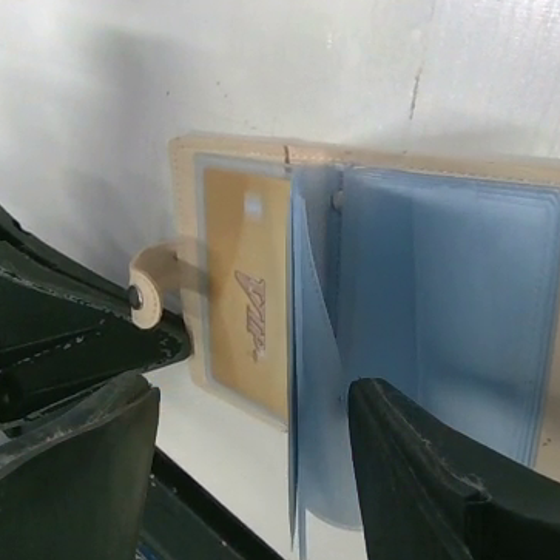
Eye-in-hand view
How far does the arm still need to advance before the fingertips are even with the gold credit card at (246, 205)?
Options: 0.282 m | 0.079 m | 0.149 m | 0.533 m
0.079 m
Sideways, where's the gold credit card at (246, 205) compared to the fingertips?
0.003 m left
